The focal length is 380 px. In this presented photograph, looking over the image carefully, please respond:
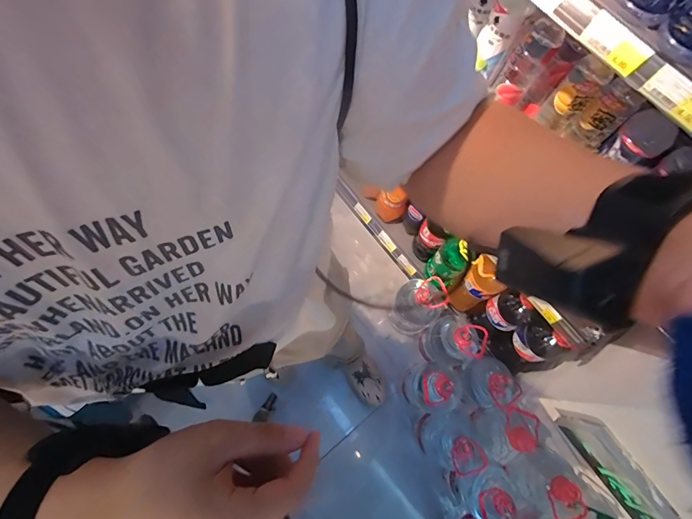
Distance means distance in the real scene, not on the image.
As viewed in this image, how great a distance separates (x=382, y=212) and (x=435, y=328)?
0.47 m

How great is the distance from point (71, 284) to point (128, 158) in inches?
4.03

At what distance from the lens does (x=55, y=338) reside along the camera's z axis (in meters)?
0.25

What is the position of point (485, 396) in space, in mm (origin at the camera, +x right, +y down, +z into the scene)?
(439, 433, 1186)

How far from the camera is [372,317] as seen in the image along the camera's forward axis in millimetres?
1488

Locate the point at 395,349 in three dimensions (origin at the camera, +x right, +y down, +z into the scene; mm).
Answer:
(189, 346, 1448)

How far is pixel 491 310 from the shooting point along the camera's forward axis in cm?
110.0

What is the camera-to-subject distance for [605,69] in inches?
23.92

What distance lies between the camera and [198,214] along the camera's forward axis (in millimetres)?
198

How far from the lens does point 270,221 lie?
24.6cm

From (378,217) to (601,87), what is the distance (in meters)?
0.87

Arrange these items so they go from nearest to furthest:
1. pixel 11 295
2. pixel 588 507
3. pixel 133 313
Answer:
pixel 11 295
pixel 133 313
pixel 588 507

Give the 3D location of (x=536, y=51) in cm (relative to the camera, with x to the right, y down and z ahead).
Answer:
(32.1, -35.1, 63.5)

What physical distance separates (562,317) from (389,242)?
64.4 centimetres

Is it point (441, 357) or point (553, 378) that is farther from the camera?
point (441, 357)

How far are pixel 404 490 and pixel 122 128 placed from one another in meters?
1.55

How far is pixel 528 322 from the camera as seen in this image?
1063 millimetres

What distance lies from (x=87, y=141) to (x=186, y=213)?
0.06 meters

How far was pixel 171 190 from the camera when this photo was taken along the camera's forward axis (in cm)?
17.8

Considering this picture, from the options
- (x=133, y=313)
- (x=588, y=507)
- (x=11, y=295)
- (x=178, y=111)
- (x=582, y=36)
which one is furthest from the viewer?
(x=588, y=507)

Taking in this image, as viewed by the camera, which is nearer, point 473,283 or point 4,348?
point 4,348

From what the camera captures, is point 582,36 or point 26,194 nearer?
point 26,194

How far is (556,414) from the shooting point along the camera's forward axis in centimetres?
96.1
